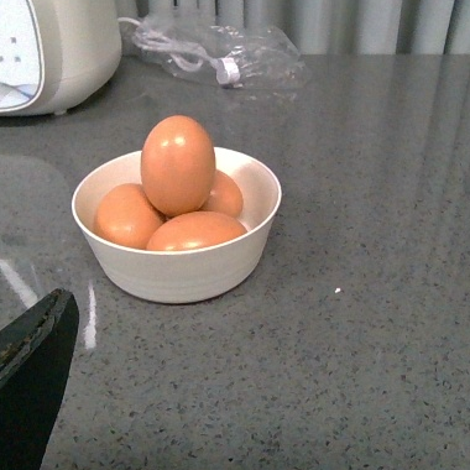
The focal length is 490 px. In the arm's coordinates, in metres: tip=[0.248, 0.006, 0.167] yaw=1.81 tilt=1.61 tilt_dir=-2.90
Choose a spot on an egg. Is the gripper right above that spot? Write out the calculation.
Egg: pixel (178, 165)
Where the gripper would land: below the picture
Error right in the picture ≈ -0.037 m
Error up in the picture ≈ 0.158 m
Picture right, in the arm's axes = (cos(yaw), sin(yaw)) = (cos(1.81), sin(1.81)) = (-0.237, 0.972)
Picture up, in the arm's axes = (-sin(yaw), cos(yaw)) = (-0.972, -0.237)
Move = error right × picture right + error up × picture up = -0.037 × (-0.237, 0.972) + 0.158 × (-0.972, -0.237) = (-0.145, -0.073) m
New position = tip + move = (0.248, 0.006) + (-0.145, -0.073) = (0.103, -0.067) m
Distance to move = √((-0.145)² + (-0.073)²) = 0.162 m
Lined up (within 0.02 m)? 0.162 ≥ 0.02, so no
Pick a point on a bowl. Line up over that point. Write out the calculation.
Bowl: pixel (247, 250)
Where the gripper would land: below the picture
Error right in the picture ≈ 0.000 m
Error up in the picture ≈ 0.135 m
Picture right, in the arm's axes = (cos(yaw), sin(yaw)) = (cos(1.81), sin(1.81)) = (-0.237, 0.972)
Picture up, in the arm's axes = (-sin(yaw), cos(yaw)) = (-0.972, -0.237)
Move = error right × picture right + error up × picture up = 0.000 × (-0.237, 0.972) + 0.135 × (-0.972, -0.237) = (-0.131, -0.032) m
New position = tip + move = (0.248, 0.006) + (-0.131, -0.032) = (0.117, -0.026) m
Distance to move = √((-0.131)² + (-0.032)²) = 0.135 m
Lined up before the move (within 0.02 m)? 0.135 ≥ 0.02, so no
